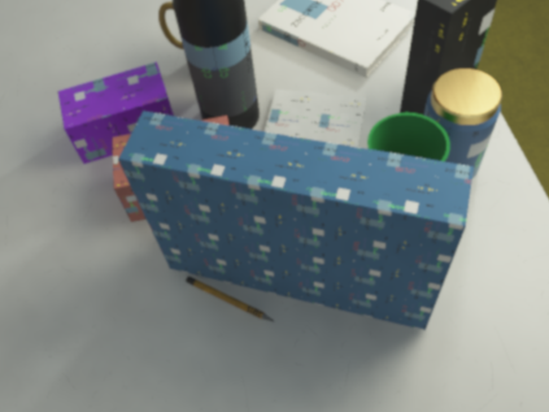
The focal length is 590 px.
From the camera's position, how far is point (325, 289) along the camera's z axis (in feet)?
1.892

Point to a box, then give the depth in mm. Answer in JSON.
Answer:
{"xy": [110, 108], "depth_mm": 692}

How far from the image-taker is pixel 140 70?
2.374 ft

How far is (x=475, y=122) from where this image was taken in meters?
0.590

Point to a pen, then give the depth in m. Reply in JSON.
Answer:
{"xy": [227, 298], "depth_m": 0.616}

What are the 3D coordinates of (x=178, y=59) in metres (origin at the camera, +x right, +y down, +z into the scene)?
(-0.138, -0.209, 0.832)

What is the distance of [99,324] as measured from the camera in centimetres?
61.8

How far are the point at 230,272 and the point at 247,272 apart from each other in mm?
22

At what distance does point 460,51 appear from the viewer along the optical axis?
644mm

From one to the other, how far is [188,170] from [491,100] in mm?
316

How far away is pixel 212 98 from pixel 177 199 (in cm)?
21.4

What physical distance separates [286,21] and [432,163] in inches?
17.76

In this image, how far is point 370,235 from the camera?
47.0 cm

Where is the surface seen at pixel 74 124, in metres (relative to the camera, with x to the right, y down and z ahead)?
(-0.237, -0.097, 0.683)

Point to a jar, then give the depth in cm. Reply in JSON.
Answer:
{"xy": [465, 113], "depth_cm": 58.4}

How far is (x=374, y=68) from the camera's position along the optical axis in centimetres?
79.1

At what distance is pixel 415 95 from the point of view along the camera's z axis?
0.689 metres
